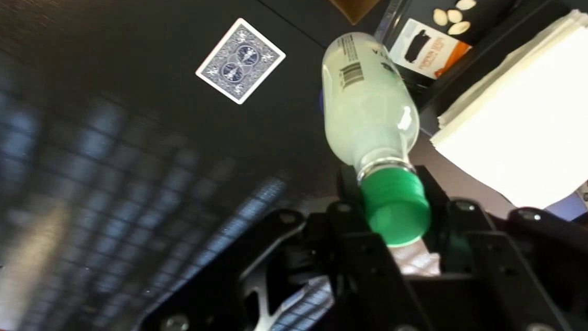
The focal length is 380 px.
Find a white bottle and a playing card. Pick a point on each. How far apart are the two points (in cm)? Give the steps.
White bottle: at (372, 121), depth: about 18.5 cm
Playing card: at (245, 56), depth: about 41.9 cm
Offset across the image: about 13.6 cm
Depth offset = 41.9 - 18.5 = 23.4 cm
Straight-line distance = sqrt(offset across the image^2 + depth offset^2) = sqrt(13.6^2 + 23.4^2) = 27.1 cm
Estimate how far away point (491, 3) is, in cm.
38.8
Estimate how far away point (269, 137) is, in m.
0.49
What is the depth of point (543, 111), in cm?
36.8
